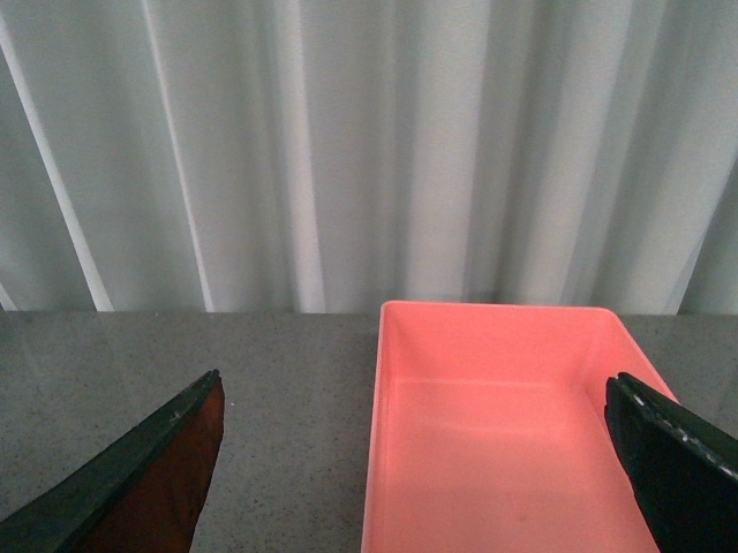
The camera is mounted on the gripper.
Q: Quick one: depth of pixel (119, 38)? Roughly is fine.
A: It's 52 cm away.
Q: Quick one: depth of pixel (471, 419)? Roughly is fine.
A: It's 49 cm away.
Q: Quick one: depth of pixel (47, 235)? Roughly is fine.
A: It's 64 cm away.
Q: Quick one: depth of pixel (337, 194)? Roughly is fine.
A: It's 59 cm away.
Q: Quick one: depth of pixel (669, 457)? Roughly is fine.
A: It's 8 cm away.
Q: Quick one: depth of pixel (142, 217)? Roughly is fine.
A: It's 63 cm away.
